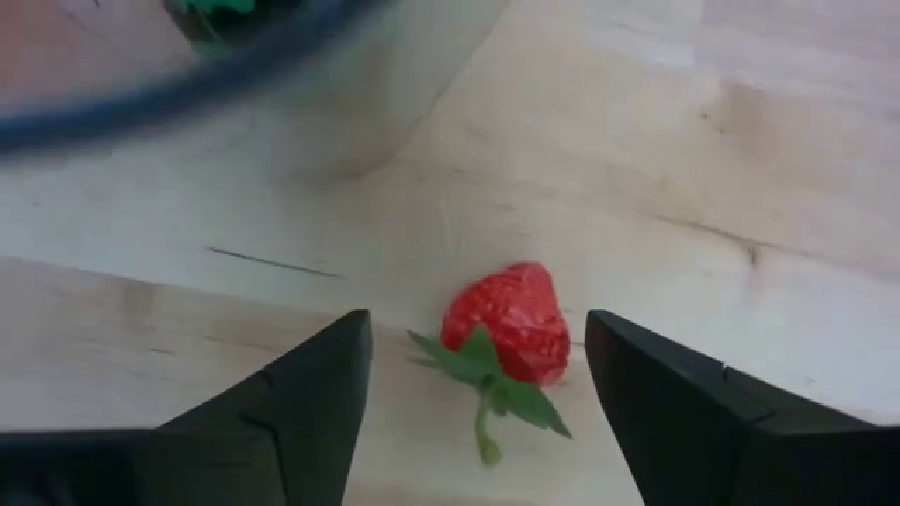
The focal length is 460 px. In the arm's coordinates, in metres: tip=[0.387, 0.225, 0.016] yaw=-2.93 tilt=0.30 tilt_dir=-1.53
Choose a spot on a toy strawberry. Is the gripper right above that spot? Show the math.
Toy strawberry: pixel (511, 325)
Spot straight below the gripper: (487, 323)
Gap right in the picture ≈ 0.006 m
Gap up in the picture ≈ -0.001 m
Picture right, in the arm's axes = (cos(yaw), sin(yaw)) = (cos(-2.93), sin(-2.93)) = (-0.978, -0.210)
Picture up, in the arm's axes = (-sin(yaw), cos(yaw)) = (0.210, -0.978)
Move = gap right × picture right + gap up × picture up = 0.006 × (-0.978, -0.210) + (-0.001) × (0.210, -0.978) = (-0.006, 0.000) m
New position = tip + move = (0.387, 0.225) + (-0.006, 0.000) = (0.381, 0.225) m
Length of the move = √((-0.006)² + 0.000²) = 0.006 m
Lined up (within 0.02 m)? 0.006 < 0.02, so yes
